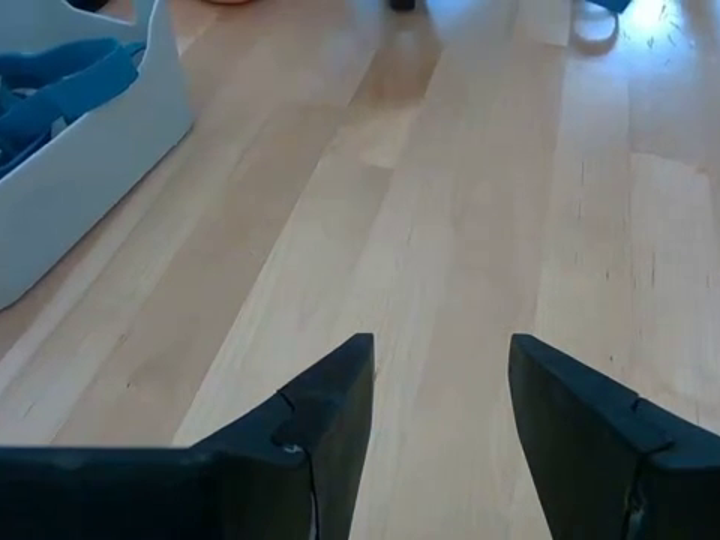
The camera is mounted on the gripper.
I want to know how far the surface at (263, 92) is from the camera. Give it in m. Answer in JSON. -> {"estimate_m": 0.34}
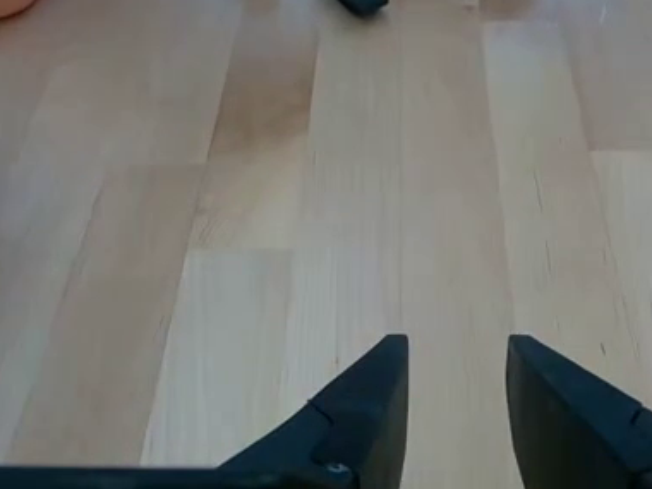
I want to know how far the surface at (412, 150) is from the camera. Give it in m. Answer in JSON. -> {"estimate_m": 0.27}
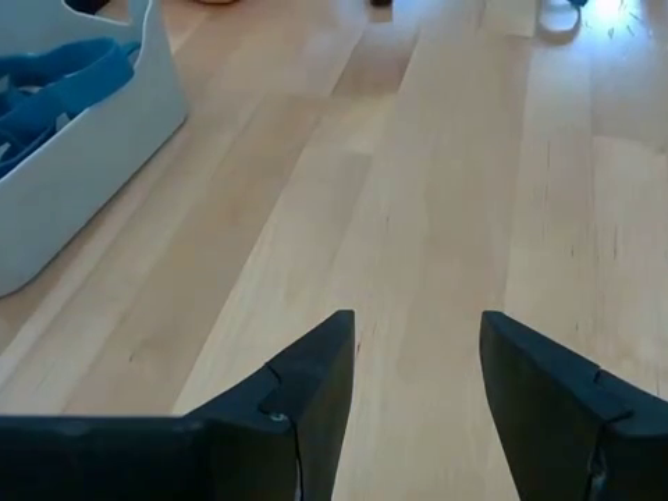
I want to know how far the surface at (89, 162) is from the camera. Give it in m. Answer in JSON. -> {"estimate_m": 0.26}
